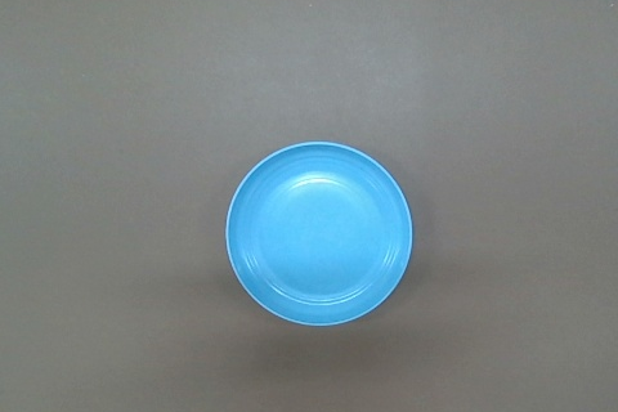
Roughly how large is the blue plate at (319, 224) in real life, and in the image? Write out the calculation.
Real size ≈ 19.6 cm
Edge pixels: (227, 233), (411, 233)
Size in the image = 411 − 227 = 184 px
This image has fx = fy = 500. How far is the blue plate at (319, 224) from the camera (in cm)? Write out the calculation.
Distance from the camera = focal length × real size ÷ size in the image = 500 × 19.6 ÷ 184 = 53.3 cm
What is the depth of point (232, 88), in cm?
52.4
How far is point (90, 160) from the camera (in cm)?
53.7
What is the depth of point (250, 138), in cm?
53.4
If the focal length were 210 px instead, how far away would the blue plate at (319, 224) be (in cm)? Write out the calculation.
Distance from the camera = focal length × real size ÷ size in the image = 210 × 19.6 ÷ 184 = 22.4 cm
